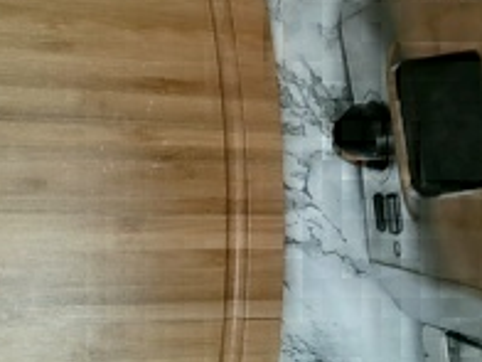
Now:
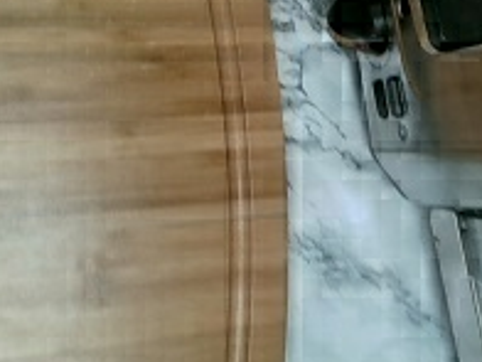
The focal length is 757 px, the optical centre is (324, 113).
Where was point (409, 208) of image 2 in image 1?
[402, 317]
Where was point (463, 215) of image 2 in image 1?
[454, 337]
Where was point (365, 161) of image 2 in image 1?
[363, 266]
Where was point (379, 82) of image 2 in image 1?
[379, 196]
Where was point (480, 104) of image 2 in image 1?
[467, 240]
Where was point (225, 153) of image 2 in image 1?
[224, 253]
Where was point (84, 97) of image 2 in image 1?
[95, 191]
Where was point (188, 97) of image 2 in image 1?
[194, 196]
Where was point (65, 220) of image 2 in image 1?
[64, 310]
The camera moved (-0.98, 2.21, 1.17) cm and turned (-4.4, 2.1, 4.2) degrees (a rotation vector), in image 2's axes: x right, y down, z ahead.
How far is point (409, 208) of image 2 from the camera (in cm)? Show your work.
Same point in image 1: (402, 317)
Lens distortion: small
Corrected for the turn = (402, 317) rotated by (4.4, -2.1, -4.2) degrees = (385, 250)
Shift in y = 250 - 208 = 42 px
Pixels from centre = 250 - 113 = 137 px
Depth = (focal length * move down - pixels from centre * move ahead) / shift = (757 * 2.21 - 137 * 1.17) / 42 = (1672.97 - 160.29) / 42 = 1512.68 / 42 = 36.0 cm
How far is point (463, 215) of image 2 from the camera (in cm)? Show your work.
Same point in image 1: (454, 337)
Lens distortion: small
Corrected for the turn = (454, 337) rotated by (4.4, -2.1, -4.2) degrees = (437, 265)
Shift in y = 265 - 215 = 50 px
Pixels from centre = 265 - 113 = 152 px
Depth = (focal length * move down - pixels from centre * move ahead) / shift = (757 * 2.21 - 152 * 1.17) / 50 = (1672.97 - 177.84) / 50 = 1495.13 / 50 = 29.9 cm
